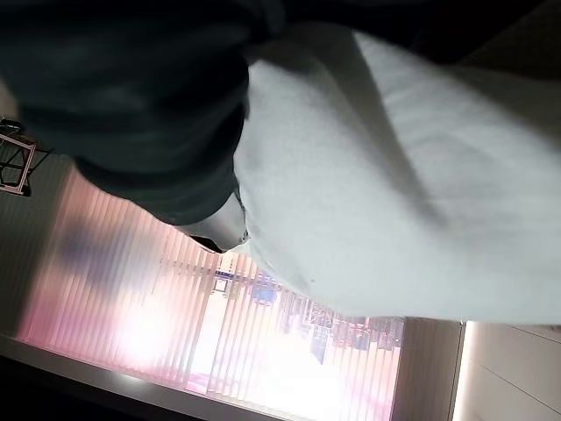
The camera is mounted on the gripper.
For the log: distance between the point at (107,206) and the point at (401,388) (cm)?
They're about 220.8 cm apart.
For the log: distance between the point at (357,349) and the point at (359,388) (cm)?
They're about 20.8 cm apart.
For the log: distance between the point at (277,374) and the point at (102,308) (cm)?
They're about 121.6 cm apart.
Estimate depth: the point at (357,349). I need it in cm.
Depth: 159.9 cm.
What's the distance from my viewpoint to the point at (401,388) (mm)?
It's 1521 mm away.
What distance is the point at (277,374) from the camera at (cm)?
Estimated at 161.8 cm.
